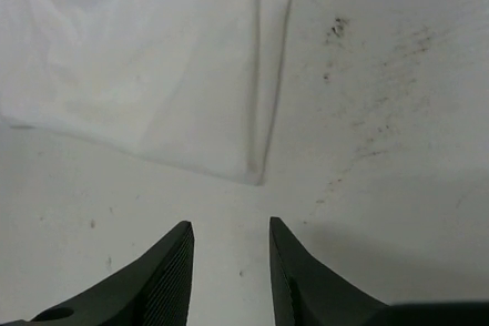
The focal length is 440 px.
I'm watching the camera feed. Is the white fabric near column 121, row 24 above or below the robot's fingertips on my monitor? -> above
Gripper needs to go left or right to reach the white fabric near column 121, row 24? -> left
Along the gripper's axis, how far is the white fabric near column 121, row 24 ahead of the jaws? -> 137 mm
